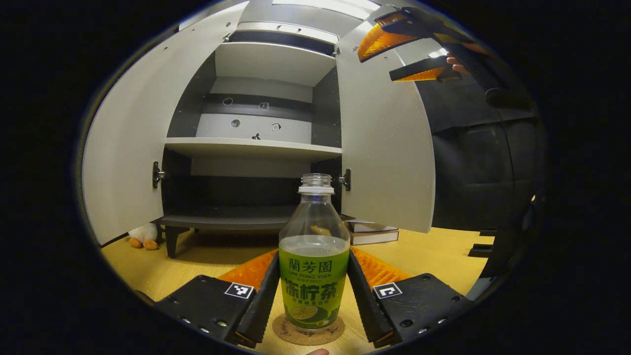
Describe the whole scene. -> A fisheye view shows a gripper with orange-lined jaws around an uncapped clear bottle with a green label, which stands on a round brown mat. Behind it is a small cabinet with its white doors wide open and its shelves mostly bare. The surface below is light wood-coloured, and another orange-and-black gripper-like device is visible at the upper right.
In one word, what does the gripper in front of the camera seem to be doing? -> Grasping
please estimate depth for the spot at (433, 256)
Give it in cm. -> ~32.9 cm
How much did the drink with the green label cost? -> The photo can't show what the drink cost.
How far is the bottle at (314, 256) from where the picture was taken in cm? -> ~9.6 cm
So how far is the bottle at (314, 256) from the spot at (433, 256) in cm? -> ~46.5 cm
